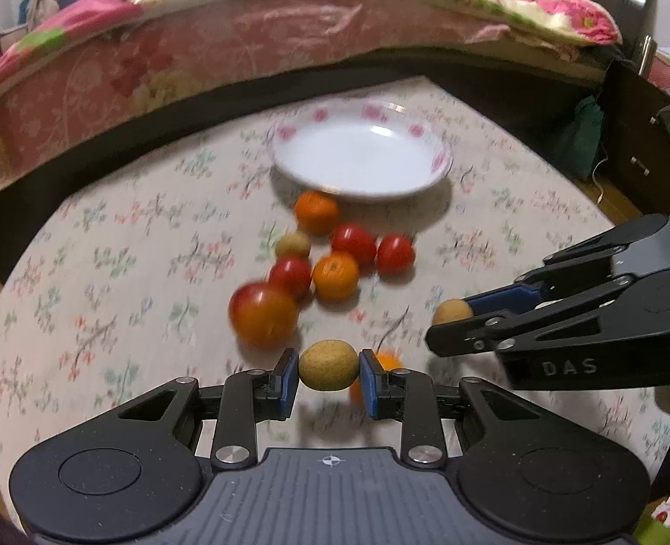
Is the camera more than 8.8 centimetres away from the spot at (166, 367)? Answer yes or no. Yes.
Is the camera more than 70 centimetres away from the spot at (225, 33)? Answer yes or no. No.
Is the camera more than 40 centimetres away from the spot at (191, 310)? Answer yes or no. No.
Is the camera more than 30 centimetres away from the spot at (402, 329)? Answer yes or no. No.
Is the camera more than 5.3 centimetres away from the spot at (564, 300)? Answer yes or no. Yes.
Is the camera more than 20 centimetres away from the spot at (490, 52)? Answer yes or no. Yes.
